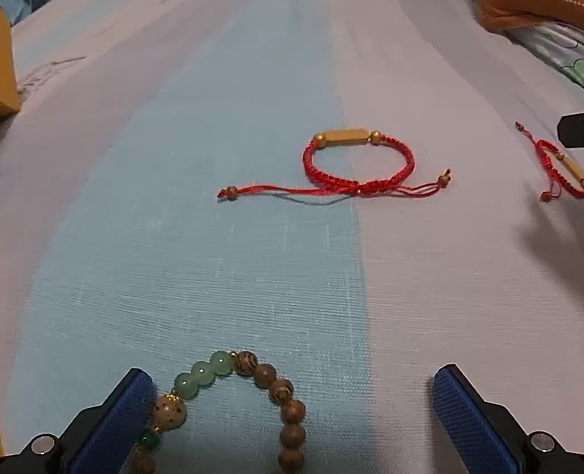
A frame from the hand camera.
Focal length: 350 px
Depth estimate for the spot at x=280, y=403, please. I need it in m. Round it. 0.10 m
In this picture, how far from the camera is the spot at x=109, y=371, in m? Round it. 0.11 m
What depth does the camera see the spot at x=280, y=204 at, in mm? 161 mm
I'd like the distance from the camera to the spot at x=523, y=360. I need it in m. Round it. 0.12 m
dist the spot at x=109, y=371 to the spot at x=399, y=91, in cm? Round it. 28 cm
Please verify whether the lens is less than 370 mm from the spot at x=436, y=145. yes
